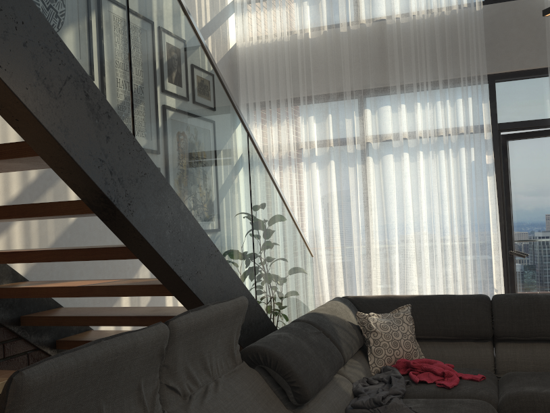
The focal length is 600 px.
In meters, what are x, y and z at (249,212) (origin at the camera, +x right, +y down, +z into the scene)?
(-0.13, 0.03, 3.08)

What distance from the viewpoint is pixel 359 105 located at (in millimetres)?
5435

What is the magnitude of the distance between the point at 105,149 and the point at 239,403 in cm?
103

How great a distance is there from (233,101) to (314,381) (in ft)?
4.52

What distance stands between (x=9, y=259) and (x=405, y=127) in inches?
150

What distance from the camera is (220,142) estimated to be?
9.18ft

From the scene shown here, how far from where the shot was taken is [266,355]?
2490 mm

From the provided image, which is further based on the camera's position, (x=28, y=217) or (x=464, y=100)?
(x=464, y=100)

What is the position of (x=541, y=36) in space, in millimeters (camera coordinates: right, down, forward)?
(2286, -1461, 5065)

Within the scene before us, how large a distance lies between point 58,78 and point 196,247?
925 mm

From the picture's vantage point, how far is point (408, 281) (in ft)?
17.7

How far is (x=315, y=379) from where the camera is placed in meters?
2.57

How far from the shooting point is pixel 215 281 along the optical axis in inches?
101

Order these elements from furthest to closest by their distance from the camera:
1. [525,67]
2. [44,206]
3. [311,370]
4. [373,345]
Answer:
[525,67] → [373,345] → [311,370] → [44,206]

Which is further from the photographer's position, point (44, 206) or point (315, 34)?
point (315, 34)

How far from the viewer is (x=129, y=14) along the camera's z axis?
215cm

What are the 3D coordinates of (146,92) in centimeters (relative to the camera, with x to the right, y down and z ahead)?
(-47, -42, 222)

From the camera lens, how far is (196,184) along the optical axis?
2551mm

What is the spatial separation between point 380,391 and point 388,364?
485 mm

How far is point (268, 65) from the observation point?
19.0 feet

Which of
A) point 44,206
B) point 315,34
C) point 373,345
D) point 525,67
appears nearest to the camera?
point 44,206

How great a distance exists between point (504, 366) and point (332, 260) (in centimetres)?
239

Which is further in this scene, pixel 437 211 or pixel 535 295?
pixel 437 211
